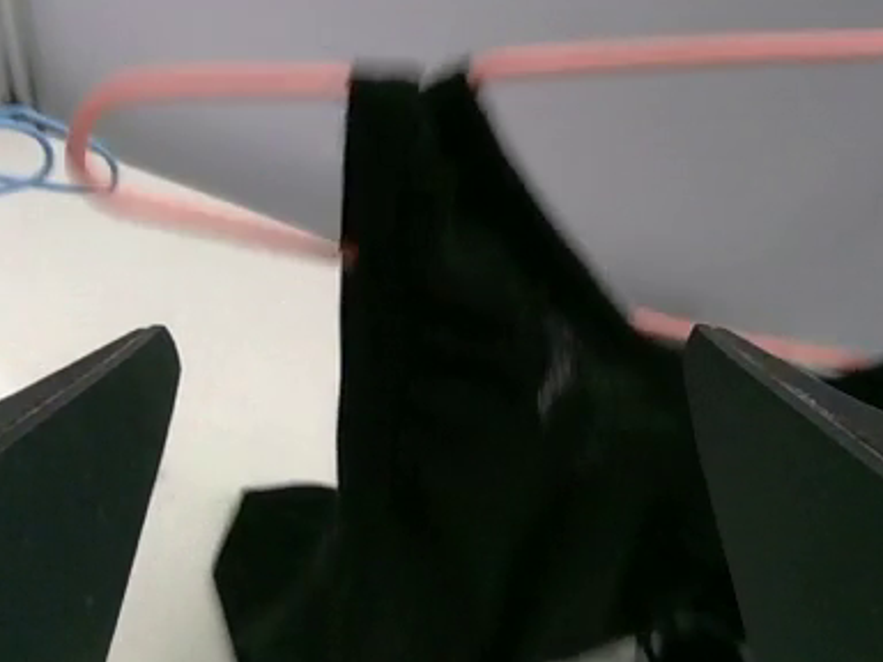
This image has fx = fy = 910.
(1) The black fabric located at <516, 518>, relative to the gripper: left side or right side?
Solution: right
(2) How far ahead of your fingertips is the black fabric located at <516, 518>, counting only the way the gripper faces (centimeters)?
Solution: 4.0 cm
